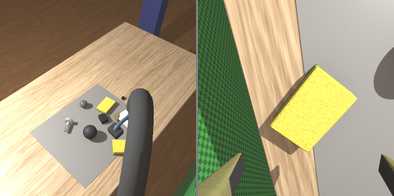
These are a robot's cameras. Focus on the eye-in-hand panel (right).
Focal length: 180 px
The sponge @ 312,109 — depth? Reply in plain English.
Depth: 22.4cm.
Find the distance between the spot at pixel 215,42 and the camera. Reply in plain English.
The camera is 70.2cm from the spot at pixel 215,42.
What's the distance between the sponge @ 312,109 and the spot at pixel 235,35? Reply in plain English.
About 13.7cm.
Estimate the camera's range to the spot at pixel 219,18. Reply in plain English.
Roughly 77.0cm.
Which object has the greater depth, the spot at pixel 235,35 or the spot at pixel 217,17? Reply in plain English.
The spot at pixel 217,17 is deeper.
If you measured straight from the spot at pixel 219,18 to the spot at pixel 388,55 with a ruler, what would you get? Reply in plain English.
They're about 76.1cm apart.
